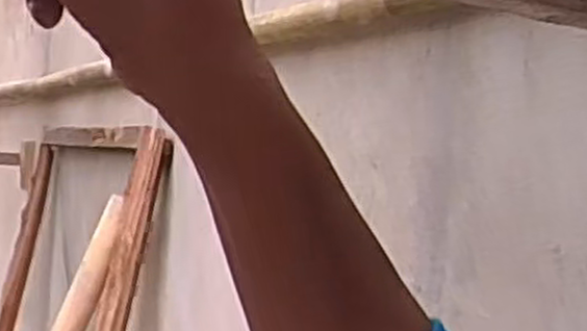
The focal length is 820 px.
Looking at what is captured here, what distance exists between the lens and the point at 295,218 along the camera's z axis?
29.8 centimetres

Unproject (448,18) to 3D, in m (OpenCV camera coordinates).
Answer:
(0.198, -0.188, 1.060)

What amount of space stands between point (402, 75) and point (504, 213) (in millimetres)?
274

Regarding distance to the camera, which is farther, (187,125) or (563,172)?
(563,172)

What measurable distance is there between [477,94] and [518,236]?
0.627 ft

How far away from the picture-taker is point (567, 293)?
2.905ft

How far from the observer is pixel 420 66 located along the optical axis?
111.4 cm

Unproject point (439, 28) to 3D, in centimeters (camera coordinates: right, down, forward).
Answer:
(19.0, -17.8, 107.8)

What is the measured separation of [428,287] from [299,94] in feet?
1.306

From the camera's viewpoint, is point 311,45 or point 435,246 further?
point 311,45

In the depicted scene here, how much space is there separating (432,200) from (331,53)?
317mm

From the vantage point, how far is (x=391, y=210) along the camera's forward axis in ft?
3.749

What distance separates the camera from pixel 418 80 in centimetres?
111.7

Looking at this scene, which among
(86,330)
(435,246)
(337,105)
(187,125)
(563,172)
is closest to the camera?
(187,125)

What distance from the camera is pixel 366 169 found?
1192mm

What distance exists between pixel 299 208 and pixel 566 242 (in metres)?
0.659

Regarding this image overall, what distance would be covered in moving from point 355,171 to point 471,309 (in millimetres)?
296

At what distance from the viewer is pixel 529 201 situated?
3.064 ft

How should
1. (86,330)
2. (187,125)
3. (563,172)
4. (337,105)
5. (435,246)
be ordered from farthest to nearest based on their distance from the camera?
(86,330) → (337,105) → (435,246) → (563,172) → (187,125)

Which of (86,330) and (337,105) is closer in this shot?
(337,105)

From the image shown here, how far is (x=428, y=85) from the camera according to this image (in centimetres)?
110.2

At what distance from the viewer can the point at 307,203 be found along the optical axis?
295mm

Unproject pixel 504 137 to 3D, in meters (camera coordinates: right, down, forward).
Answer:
(0.250, -0.032, 0.982)
